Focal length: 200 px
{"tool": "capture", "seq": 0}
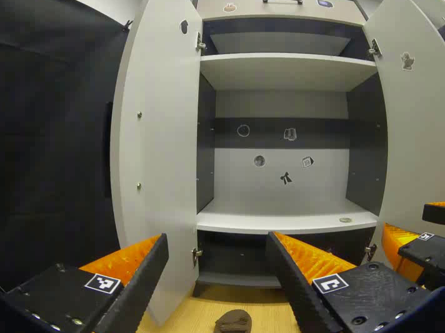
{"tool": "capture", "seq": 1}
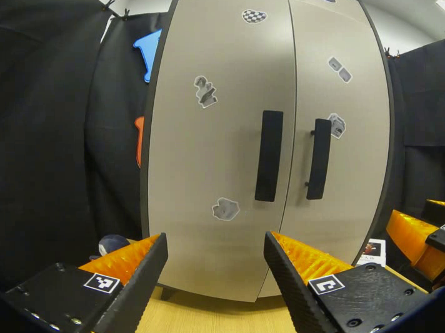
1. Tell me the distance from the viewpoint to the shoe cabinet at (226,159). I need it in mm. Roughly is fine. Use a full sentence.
The shoe cabinet at (226,159) sits 293mm from the camera.
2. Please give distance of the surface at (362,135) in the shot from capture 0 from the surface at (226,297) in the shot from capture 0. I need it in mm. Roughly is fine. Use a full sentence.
In the real scene, the surface at (362,135) in the shot from capture 0 and the surface at (226,297) in the shot from capture 0 are separated by 715mm, point to point.
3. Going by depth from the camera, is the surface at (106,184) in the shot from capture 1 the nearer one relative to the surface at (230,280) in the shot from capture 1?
No.
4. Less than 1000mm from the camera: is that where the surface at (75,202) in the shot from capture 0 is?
Yes.
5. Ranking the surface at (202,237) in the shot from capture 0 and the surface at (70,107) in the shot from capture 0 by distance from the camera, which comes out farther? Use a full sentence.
Measured from the camera, the farther of the surface at (202,237) in the shot from capture 0 and the surface at (70,107) in the shot from capture 0 is the surface at (70,107) in the shot from capture 0.
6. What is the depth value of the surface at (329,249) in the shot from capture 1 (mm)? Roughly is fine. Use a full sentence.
Relative to the camera, the surface at (329,249) in the shot from capture 1 sits at a depth of 316mm.
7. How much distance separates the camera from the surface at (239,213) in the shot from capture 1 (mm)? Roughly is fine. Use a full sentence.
In camera coordinates, the surface at (239,213) in the shot from capture 1 has a depth of 304mm.
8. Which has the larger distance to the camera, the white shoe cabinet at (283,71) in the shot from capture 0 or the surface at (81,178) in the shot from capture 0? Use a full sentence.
When the white shoe cabinet at (283,71) in the shot from capture 0 and the surface at (81,178) in the shot from capture 0 are compared by camera distance, the farther is the surface at (81,178) in the shot from capture 0.
